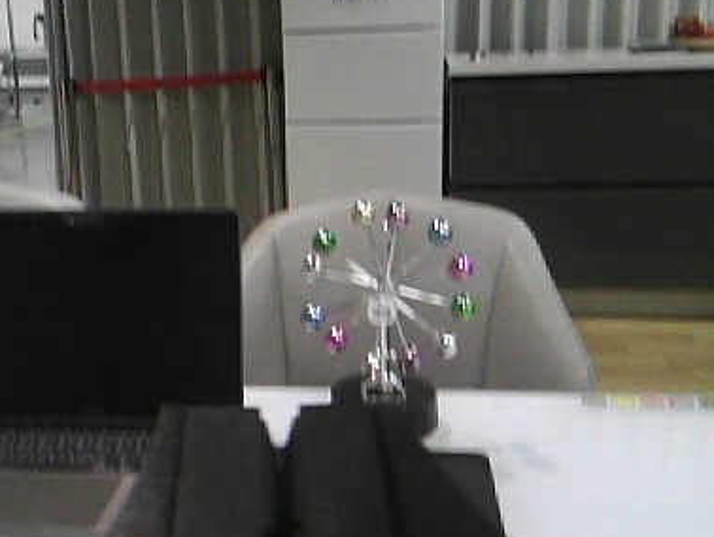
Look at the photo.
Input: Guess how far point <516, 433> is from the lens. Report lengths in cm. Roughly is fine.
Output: 90
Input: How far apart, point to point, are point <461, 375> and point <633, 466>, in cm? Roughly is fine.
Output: 30
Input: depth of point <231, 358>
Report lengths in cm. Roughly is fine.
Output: 90
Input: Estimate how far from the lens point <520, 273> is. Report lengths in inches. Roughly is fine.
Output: 43
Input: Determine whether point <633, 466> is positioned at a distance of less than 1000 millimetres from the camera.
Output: Yes
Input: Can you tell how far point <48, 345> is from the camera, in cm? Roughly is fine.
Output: 91
